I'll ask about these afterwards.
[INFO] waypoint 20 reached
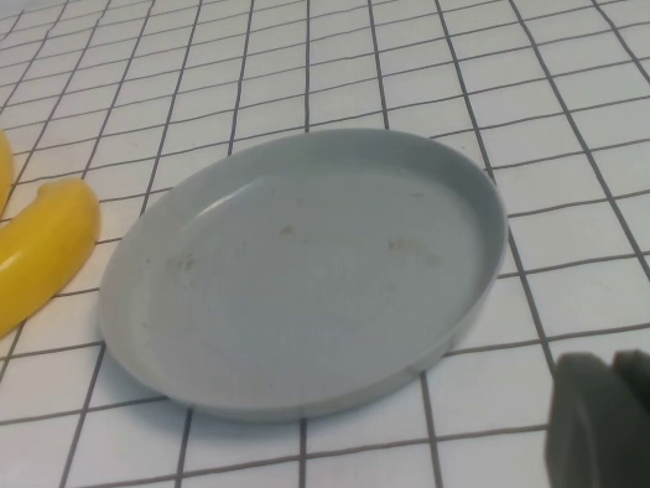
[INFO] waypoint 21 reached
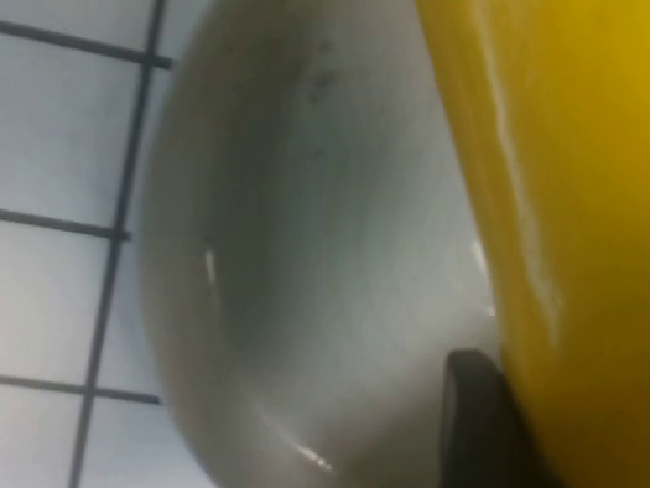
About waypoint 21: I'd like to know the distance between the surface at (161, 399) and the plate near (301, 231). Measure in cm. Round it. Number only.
6
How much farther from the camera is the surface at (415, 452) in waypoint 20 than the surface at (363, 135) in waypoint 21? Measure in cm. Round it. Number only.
10
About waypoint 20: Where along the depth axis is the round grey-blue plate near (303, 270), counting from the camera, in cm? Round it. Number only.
36
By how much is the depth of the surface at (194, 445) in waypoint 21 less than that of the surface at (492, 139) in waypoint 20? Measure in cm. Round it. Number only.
24
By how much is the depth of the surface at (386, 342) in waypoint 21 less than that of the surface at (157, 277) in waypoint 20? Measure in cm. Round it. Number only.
19
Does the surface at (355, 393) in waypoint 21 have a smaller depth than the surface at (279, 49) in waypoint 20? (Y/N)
Y
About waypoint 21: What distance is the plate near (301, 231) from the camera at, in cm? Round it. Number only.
17
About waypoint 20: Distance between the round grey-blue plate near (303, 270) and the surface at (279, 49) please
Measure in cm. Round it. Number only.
25
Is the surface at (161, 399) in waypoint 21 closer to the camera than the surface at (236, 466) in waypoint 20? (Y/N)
Y
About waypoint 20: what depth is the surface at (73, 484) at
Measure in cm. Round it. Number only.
30
